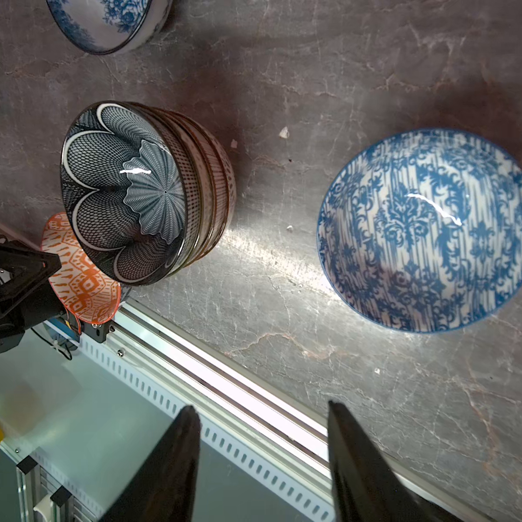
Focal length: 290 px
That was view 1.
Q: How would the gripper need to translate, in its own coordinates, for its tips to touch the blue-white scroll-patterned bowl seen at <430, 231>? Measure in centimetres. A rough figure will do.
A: right: 12, then up: 1, then forward: 14
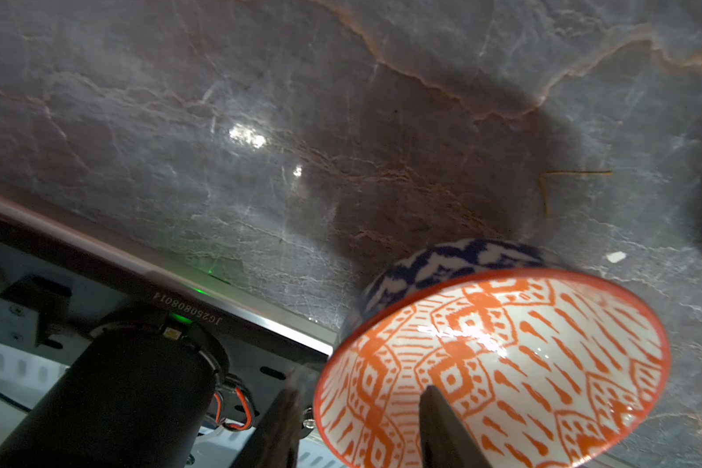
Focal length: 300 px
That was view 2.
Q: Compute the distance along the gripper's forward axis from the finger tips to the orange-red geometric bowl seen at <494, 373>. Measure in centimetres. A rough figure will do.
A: 4
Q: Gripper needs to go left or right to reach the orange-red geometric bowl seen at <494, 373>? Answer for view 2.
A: right
